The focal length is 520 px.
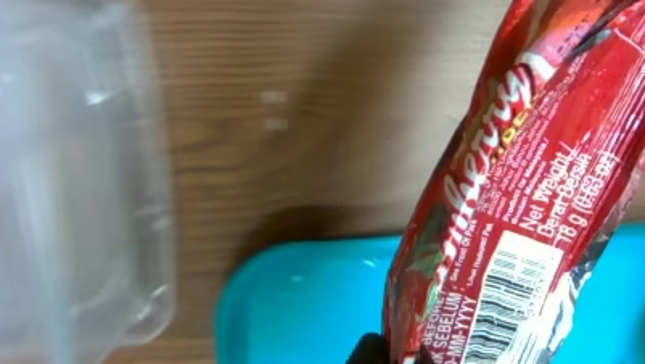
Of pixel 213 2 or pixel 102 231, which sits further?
pixel 102 231

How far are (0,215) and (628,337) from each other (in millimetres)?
358

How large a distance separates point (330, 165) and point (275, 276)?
68 millimetres

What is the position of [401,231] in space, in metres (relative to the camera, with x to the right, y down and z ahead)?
(0.045, 0.027, 0.290)

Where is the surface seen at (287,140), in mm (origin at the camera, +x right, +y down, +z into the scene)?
(-18, -22, 287)

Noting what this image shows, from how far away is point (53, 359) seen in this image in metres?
0.315

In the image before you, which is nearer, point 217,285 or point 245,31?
point 245,31

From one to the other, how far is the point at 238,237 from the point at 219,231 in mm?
11

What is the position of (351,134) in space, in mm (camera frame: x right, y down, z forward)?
(16, -26, 283)

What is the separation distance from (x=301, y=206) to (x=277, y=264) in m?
0.034

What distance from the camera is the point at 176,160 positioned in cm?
29.2

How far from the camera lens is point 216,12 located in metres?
0.278

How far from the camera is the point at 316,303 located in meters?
0.297

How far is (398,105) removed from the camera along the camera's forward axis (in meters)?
0.279

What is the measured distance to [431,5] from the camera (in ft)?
0.882

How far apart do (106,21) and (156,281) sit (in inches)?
5.47

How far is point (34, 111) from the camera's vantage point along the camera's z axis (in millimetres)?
291

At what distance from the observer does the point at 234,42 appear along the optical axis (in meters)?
0.280

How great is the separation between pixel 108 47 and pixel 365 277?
18.1cm

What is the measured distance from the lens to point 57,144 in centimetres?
29.3

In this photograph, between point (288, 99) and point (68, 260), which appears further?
point (68, 260)
